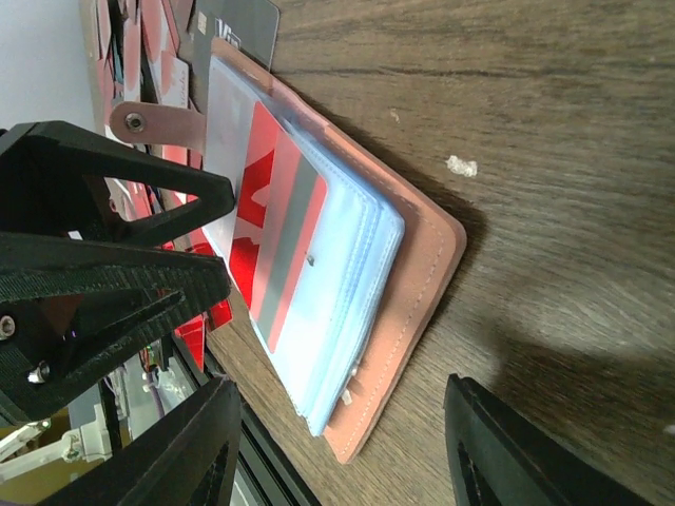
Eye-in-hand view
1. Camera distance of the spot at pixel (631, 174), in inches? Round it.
Roughly 3 in.
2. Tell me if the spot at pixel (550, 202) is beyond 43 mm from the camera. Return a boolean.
true
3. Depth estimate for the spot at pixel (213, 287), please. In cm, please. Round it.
It's roughly 14 cm from the lens.
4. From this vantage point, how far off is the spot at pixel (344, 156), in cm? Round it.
Estimated at 12 cm.
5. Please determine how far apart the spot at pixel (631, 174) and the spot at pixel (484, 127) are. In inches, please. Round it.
I'd say 1 in.
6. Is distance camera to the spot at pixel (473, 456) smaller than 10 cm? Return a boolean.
true
